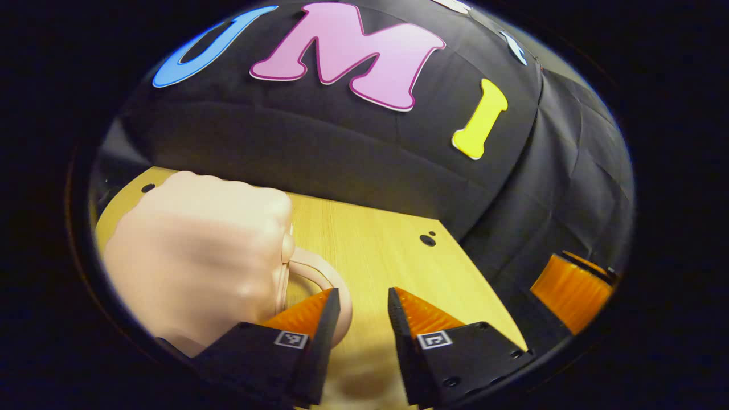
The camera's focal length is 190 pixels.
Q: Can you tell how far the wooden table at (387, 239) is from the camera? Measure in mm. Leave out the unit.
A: 438
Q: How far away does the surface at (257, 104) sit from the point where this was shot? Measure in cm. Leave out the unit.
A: 26
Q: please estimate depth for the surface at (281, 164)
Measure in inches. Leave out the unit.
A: 16
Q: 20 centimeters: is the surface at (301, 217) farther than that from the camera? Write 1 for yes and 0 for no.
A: 1
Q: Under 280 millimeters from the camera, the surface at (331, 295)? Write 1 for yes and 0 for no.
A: 1
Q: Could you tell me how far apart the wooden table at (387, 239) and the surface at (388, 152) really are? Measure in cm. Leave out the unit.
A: 24
